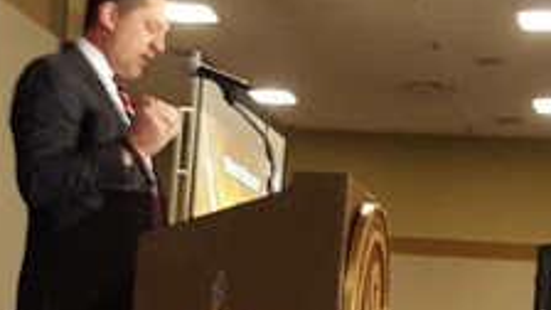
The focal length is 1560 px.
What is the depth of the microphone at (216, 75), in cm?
204.7
